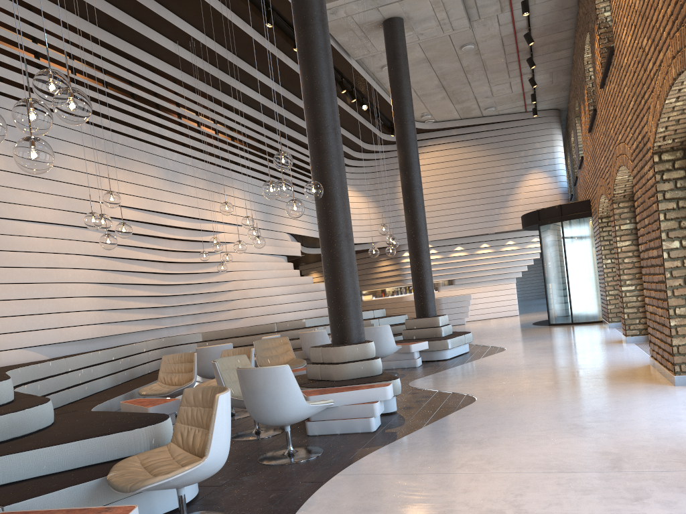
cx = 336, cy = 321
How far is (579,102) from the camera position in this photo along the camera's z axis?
13.4 metres

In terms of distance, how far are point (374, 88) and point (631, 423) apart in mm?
11089

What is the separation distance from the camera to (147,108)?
30.0ft

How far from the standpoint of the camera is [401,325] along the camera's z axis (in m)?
12.0

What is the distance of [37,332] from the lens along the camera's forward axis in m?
6.76

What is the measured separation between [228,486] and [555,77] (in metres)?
14.5

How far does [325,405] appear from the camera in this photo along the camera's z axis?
4.64 m

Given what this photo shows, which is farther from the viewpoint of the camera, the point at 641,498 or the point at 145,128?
the point at 145,128

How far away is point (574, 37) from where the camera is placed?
12.5 meters

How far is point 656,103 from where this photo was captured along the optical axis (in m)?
5.14

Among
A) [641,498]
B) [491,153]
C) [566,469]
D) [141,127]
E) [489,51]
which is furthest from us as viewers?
[491,153]

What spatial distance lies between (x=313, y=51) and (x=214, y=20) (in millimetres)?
3861

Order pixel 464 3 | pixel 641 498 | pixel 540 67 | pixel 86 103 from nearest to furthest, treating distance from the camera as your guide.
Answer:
pixel 86 103
pixel 641 498
pixel 464 3
pixel 540 67

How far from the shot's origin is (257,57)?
10.8 meters

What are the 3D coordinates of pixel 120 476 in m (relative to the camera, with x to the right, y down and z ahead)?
(-1.18, 0.85, 3.23)

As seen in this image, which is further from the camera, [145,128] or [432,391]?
[145,128]

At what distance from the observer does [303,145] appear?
592 inches

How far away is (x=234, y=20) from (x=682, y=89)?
7114 mm

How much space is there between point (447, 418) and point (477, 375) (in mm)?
2525

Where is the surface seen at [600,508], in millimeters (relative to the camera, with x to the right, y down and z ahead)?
(1312, 934, 2931)

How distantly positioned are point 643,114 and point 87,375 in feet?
22.4

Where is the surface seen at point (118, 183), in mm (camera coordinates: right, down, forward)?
(-3059, -1933, 8317)

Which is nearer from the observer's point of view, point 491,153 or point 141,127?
point 141,127
